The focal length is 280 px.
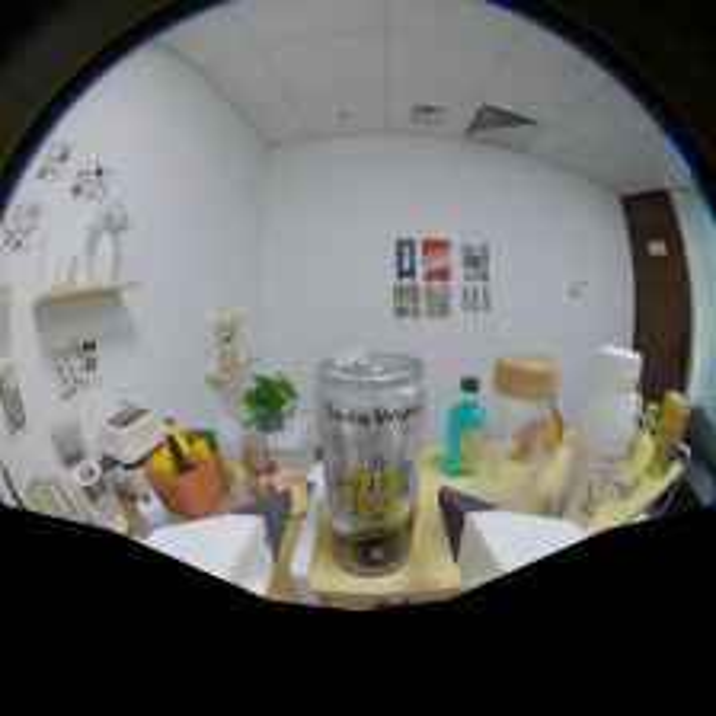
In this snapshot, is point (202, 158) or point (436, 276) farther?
point (436, 276)

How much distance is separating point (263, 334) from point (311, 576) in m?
1.948

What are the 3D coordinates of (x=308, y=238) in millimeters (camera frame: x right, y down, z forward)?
(-352, -863, 1825)

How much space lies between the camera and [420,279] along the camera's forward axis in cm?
184.0

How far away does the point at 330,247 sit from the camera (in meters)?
1.832

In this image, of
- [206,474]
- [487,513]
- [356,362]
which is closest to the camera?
[487,513]

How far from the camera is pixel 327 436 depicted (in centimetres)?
12.4

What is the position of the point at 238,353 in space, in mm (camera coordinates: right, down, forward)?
(-647, -36, 1410)

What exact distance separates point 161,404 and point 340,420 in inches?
42.49

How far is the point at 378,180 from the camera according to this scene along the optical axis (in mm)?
1691

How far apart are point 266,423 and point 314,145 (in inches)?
78.45

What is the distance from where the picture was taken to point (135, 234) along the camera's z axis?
66.1 cm

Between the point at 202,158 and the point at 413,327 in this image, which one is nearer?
the point at 202,158

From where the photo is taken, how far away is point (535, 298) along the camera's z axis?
1799 mm

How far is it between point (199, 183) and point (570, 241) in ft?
8.651

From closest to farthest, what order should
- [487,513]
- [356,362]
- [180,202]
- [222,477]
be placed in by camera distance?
[487,513]
[356,362]
[222,477]
[180,202]

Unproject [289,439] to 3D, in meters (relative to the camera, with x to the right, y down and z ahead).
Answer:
(-0.345, 0.398, 1.331)

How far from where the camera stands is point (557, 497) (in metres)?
0.164

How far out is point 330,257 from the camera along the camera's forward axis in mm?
1849

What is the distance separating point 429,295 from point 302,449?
1296mm

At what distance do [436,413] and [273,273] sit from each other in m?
1.611

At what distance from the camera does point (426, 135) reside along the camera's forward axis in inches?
61.52
